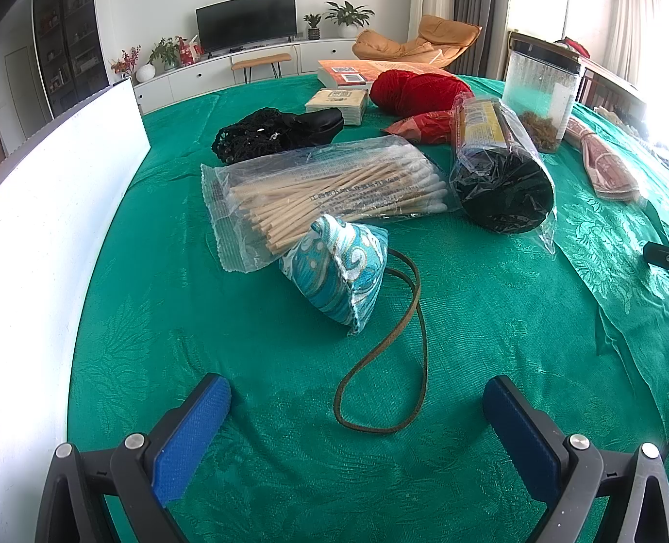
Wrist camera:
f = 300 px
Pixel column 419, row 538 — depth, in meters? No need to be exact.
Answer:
About 0.07 m
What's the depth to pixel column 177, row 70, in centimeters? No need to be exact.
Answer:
About 188 cm
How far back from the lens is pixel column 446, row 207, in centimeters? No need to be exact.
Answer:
About 17 cm
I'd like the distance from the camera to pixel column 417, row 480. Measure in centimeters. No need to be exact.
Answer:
About 8 cm
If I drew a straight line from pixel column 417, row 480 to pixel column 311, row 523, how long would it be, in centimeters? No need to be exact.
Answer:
About 4 cm
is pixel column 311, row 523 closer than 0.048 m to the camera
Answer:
No
